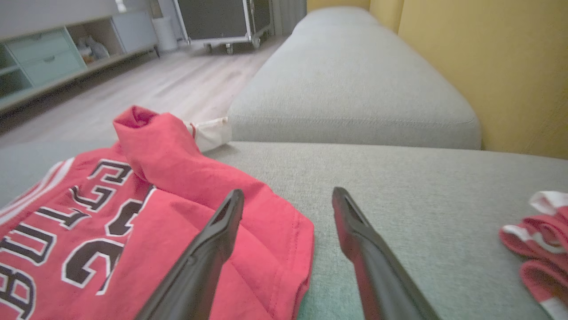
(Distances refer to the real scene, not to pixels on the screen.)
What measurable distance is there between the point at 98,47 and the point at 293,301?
2.817 metres

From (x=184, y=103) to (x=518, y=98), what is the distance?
153.3cm

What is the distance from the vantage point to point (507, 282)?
15.3cm

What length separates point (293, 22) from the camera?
2.859m

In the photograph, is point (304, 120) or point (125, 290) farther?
point (304, 120)

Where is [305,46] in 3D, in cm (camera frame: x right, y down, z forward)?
(7.6, -48.1, 79.9)

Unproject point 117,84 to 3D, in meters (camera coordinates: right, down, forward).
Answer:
(-1.438, -0.811, 1.851)

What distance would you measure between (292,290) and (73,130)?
5.581ft

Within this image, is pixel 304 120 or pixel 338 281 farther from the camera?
pixel 304 120

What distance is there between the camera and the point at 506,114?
1.309 ft

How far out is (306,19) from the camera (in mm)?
1666

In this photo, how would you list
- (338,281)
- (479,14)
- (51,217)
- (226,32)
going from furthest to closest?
1. (226,32)
2. (479,14)
3. (51,217)
4. (338,281)

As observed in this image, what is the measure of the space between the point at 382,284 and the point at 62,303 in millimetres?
210

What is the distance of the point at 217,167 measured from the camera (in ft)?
0.680

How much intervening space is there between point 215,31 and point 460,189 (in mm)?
2566

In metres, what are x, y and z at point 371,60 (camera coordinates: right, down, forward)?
(0.257, -0.347, 0.639)

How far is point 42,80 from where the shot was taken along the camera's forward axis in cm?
143.9

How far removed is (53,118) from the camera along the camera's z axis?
141.2 cm

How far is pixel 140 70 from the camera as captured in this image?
214.0 centimetres

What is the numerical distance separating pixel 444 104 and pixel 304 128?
11.48 inches

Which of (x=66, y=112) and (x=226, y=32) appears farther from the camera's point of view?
(x=226, y=32)

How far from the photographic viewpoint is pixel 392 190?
0.764 feet

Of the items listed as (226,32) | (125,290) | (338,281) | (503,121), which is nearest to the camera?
(125,290)
